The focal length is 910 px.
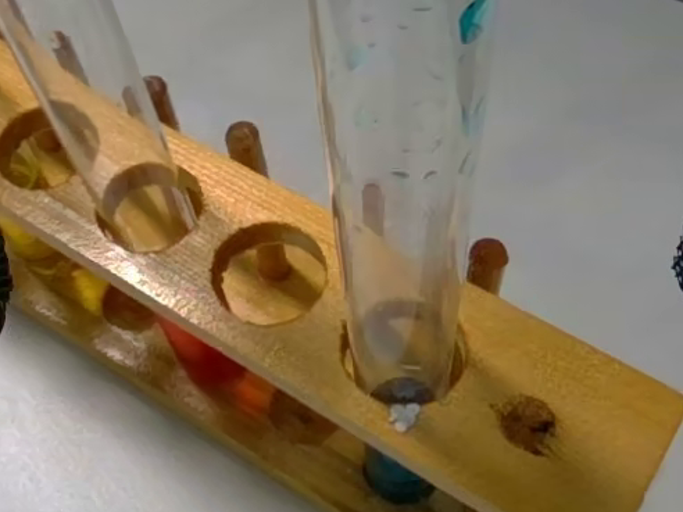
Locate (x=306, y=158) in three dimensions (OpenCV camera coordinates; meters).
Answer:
(-0.012, -0.032, 0.297)

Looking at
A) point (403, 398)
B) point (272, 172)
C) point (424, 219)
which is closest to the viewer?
point (424, 219)

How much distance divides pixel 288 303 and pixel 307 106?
5.77 inches

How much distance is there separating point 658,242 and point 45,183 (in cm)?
17.8

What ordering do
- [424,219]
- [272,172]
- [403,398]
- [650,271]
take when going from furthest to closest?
[272,172] > [650,271] > [403,398] > [424,219]

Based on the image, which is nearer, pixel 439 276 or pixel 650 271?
pixel 439 276

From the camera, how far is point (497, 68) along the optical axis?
0.313m

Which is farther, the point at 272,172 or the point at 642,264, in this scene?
the point at 272,172

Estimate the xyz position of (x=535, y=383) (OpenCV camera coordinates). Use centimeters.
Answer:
(3.3, 2.2, 15.8)

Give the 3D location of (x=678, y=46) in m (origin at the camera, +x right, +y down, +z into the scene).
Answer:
(0.113, -0.070, 0.315)

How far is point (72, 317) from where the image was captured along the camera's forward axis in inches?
9.97

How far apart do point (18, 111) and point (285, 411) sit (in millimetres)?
101

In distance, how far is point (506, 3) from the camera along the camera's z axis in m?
0.330

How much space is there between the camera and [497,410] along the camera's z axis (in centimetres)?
15.6

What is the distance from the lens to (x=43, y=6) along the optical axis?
0.130 meters

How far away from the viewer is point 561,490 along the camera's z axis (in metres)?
0.149

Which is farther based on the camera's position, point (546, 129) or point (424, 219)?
point (546, 129)

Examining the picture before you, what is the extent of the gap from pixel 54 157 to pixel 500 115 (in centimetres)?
15.7

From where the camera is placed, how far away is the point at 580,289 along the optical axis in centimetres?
26.7

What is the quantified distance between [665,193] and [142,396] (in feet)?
0.553

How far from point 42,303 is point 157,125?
0.114 metres

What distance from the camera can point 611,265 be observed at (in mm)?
271

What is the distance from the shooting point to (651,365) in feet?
0.832
